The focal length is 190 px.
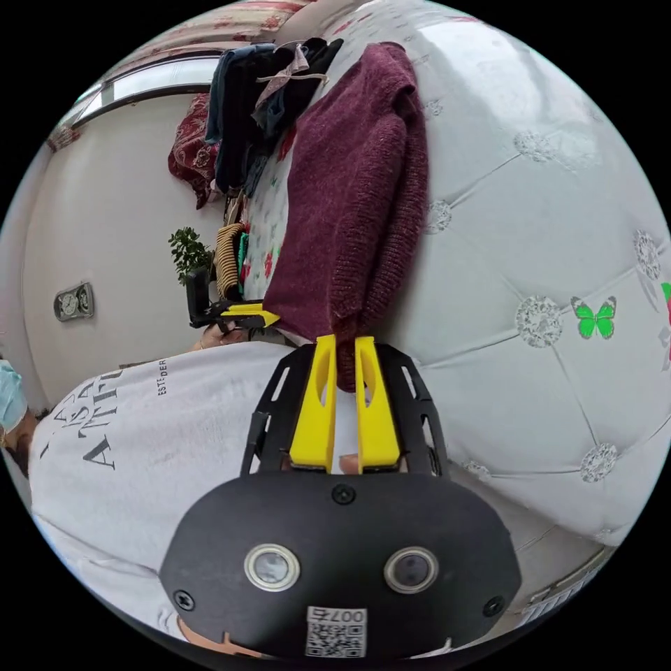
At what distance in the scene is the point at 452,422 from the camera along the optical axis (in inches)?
5.92

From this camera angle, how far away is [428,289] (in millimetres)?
160

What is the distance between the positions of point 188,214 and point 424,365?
1.991 m

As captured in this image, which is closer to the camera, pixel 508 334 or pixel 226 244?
pixel 508 334

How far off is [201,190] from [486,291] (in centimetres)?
199.4

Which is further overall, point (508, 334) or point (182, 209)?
point (182, 209)

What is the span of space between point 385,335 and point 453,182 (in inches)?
6.57

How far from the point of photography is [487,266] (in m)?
0.115

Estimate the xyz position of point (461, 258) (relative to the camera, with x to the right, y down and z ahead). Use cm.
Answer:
(10.1, -6.7, 13.1)

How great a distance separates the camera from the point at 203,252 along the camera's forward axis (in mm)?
1063

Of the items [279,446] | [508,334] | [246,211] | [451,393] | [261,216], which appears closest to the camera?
[279,446]

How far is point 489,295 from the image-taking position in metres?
0.117

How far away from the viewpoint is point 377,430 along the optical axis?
6.7 cm

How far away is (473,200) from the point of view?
0.362ft

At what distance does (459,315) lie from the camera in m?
0.139

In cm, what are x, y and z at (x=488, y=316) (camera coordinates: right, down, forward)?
(11.3, -1.9, 12.0)

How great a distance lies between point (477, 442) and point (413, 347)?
0.351 feet

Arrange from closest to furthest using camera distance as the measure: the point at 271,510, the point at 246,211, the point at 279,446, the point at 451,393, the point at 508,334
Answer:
the point at 271,510 < the point at 279,446 < the point at 508,334 < the point at 451,393 < the point at 246,211

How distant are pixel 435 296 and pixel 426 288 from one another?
0.039 feet

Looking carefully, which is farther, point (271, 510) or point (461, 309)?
point (461, 309)

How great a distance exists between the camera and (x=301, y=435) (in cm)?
6.6

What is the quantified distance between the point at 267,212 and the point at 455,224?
2.178ft

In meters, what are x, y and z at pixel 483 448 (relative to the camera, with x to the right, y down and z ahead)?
(0.128, 0.093, 0.127)
